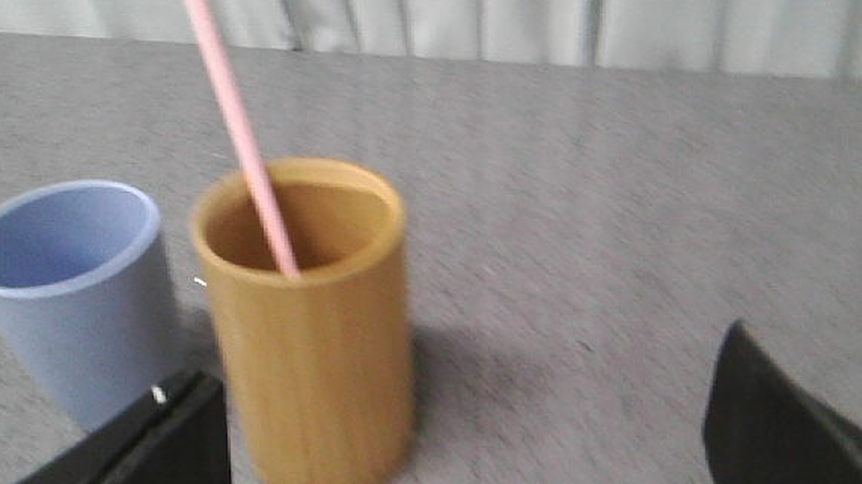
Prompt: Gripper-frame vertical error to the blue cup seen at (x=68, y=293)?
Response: down: 0.062 metres

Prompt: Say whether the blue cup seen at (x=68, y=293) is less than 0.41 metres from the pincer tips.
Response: yes

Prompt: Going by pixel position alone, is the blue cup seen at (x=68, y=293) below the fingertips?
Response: no

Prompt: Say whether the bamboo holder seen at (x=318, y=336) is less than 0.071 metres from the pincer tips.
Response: no

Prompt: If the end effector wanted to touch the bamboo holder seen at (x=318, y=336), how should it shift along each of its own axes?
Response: left: 0.052 metres, down: 0.068 metres, forward: 0.143 metres

